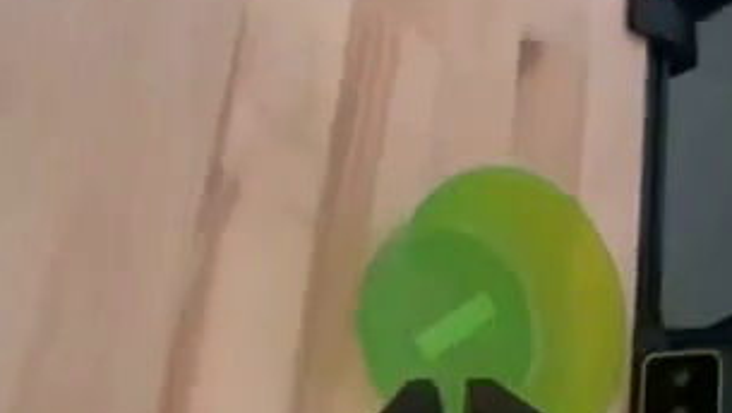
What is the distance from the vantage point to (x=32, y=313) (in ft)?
0.831

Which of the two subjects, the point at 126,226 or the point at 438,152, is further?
the point at 438,152

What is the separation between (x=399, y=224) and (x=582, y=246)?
0.080 metres

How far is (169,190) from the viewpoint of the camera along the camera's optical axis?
11.35 inches

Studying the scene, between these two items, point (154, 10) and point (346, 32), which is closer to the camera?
point (154, 10)

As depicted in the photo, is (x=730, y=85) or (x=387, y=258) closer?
(x=387, y=258)

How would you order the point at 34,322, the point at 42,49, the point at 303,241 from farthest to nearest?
the point at 303,241 → the point at 42,49 → the point at 34,322

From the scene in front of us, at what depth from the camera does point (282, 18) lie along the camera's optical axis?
0.332 m

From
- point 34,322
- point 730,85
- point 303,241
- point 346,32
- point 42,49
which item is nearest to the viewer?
point 34,322

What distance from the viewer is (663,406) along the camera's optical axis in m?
0.359

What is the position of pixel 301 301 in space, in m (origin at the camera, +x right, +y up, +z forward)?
(-0.025, -0.037, 0.303)

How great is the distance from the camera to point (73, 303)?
0.855ft

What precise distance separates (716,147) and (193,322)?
1633 millimetres

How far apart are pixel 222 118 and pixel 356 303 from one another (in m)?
0.090

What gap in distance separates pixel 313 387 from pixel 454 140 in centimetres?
13.5

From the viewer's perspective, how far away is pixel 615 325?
331 millimetres

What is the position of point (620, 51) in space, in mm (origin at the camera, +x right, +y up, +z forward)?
(142, 86, 442)

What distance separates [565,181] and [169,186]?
0.665 feet

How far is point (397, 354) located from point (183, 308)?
0.090 meters

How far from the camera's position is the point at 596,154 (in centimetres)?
41.1

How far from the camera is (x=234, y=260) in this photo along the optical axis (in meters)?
0.294

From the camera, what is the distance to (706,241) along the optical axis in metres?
1.580

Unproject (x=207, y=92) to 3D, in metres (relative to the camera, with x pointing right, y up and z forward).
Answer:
(-0.061, 0.043, 0.307)
